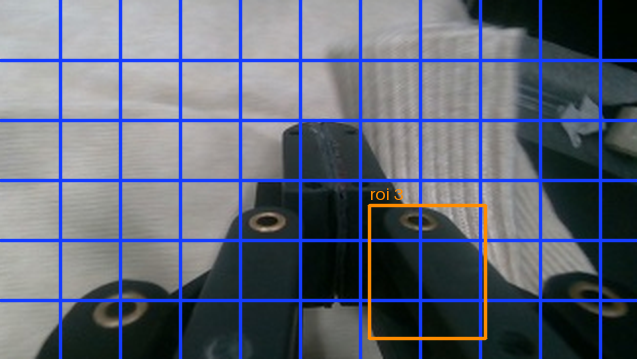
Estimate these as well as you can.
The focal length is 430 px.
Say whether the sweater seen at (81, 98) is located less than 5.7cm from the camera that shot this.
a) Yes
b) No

b)

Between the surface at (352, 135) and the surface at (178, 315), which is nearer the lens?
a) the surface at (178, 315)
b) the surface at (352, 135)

a)

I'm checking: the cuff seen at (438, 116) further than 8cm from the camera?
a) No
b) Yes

b)

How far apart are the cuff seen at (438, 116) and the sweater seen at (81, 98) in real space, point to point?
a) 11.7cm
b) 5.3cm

a)

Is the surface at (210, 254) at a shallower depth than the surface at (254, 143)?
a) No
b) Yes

b)

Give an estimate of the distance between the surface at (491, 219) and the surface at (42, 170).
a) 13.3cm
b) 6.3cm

a)

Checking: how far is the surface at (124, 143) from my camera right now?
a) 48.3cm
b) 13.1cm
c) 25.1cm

b)

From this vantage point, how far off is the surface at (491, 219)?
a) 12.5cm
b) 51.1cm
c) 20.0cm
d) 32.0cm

a)

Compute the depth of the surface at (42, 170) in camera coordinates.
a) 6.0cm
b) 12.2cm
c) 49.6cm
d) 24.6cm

b)

